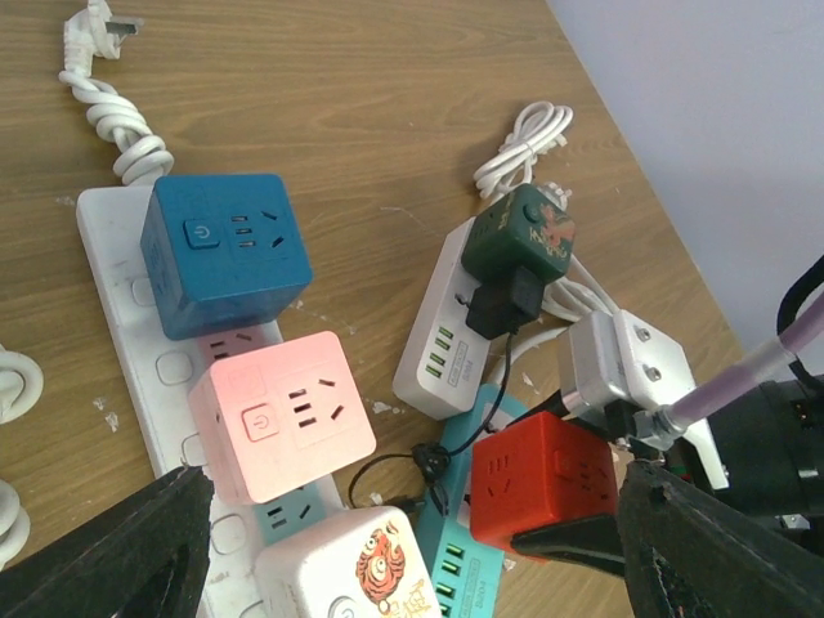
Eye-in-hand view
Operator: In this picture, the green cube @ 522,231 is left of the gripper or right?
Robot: Right
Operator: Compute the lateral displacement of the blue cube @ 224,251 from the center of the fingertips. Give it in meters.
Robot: Left: 0.082 meters
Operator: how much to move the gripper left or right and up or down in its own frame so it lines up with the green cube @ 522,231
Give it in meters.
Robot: Right: 0.073 meters, then down: 0.022 meters
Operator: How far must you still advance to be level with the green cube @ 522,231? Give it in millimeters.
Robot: 255 millimeters
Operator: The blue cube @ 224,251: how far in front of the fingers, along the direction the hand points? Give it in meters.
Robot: 0.139 meters
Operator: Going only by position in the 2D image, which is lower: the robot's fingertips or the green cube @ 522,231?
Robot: The robot's fingertips
